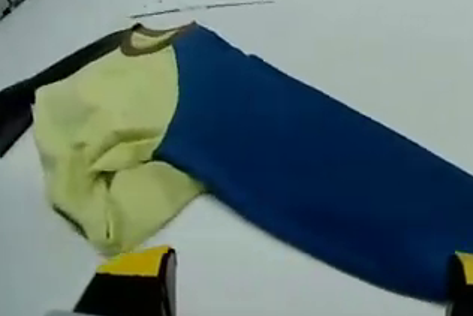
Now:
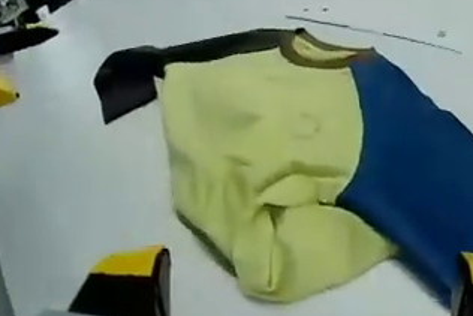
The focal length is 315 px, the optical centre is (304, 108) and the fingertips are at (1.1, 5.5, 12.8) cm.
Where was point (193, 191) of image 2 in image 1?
[57, 183]
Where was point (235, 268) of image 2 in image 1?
[85, 231]
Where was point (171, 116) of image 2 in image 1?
[39, 129]
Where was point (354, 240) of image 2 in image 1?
[169, 184]
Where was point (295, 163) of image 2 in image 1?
[118, 133]
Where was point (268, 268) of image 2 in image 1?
[105, 223]
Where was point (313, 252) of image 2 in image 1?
[137, 201]
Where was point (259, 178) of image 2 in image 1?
[92, 153]
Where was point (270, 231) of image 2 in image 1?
[103, 193]
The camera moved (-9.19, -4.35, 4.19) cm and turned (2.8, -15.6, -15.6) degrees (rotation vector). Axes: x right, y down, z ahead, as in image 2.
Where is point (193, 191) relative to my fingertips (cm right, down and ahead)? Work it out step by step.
Same point in image 1: (57, 183)
Lens distortion: too large to triangulate
Depth ≈ 23.9 cm
Right of the camera ≈ -9.1 cm
Down from the camera ≈ 6.8 cm
Offset = (right, down, depth) - fingertips = (-9.1, 6.8, 23.9) - (1.1, 5.5, 12.8) = (-10.2, 1.3, 11.1) cm
Between the fingers? no
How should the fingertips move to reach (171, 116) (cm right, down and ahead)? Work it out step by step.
Same point in image 1: (39, 129)
Lens distortion: too large to triangulate
Depth ≈ 33.3 cm
Right of the camera ≈ -15.0 cm
Down from the camera ≈ 0.9 cm
Offset = (right, down, depth) - fingertips = (-15.0, 0.9, 33.3) - (1.1, 5.5, 12.8) = (-16.1, -4.6, 20.5) cm
Between the fingers? no
